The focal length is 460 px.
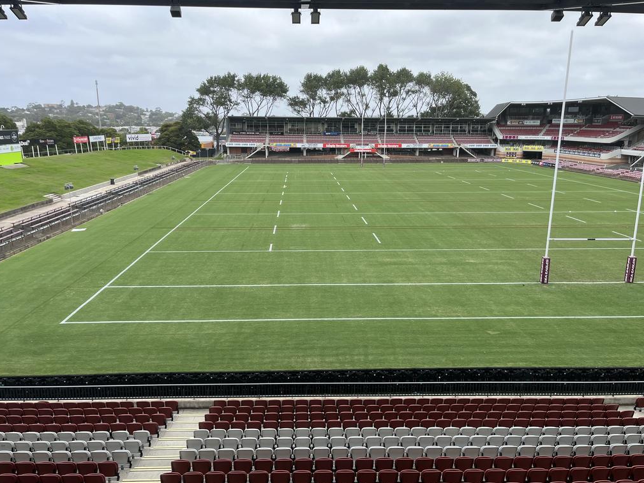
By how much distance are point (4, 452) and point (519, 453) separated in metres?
10.4

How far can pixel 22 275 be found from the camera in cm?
2610

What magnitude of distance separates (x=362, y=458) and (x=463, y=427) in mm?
2731

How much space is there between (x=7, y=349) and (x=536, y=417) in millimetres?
18557

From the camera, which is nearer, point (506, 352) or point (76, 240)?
point (506, 352)

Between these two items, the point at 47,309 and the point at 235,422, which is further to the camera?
the point at 47,309

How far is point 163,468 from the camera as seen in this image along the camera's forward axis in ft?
32.8

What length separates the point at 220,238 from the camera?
112 ft

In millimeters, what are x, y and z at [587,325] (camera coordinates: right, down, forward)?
(11354, 3574, 19584)

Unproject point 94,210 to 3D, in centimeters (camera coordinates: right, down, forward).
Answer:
(-2149, -289, 4311)

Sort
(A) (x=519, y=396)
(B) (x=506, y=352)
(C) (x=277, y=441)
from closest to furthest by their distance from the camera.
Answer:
(C) (x=277, y=441) → (A) (x=519, y=396) → (B) (x=506, y=352)

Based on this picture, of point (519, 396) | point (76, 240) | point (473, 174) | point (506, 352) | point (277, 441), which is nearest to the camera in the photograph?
point (277, 441)

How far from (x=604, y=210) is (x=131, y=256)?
42.2 m

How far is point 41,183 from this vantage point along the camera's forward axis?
186 ft

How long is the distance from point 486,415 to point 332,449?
461 cm

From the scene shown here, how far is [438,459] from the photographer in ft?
29.8

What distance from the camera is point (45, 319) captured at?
20441 millimetres

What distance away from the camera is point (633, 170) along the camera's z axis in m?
72.5

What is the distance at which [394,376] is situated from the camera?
45.2 ft

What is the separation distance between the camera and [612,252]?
1184 inches

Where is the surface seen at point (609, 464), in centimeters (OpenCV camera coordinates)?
(562, 436, 894)

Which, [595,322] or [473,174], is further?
[473,174]

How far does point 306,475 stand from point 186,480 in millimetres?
2215
